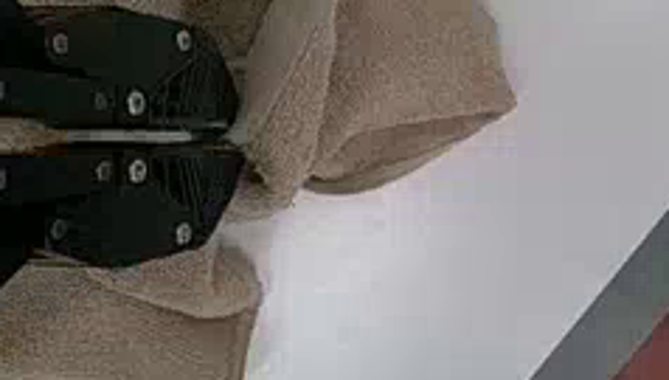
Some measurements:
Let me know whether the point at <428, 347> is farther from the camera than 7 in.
Yes.
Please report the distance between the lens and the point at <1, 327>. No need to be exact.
30 cm.
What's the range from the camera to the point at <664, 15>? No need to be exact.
33 cm.
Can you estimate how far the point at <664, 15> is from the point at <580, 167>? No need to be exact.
11 cm.
